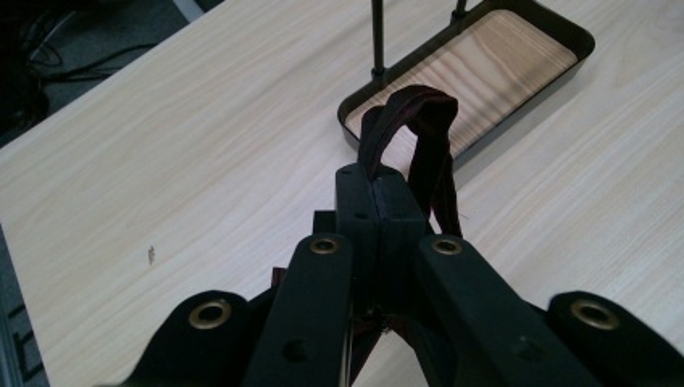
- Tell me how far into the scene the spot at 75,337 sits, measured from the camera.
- 27.4 cm
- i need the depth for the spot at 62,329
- 27.8 cm
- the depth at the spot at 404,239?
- 8.5 cm
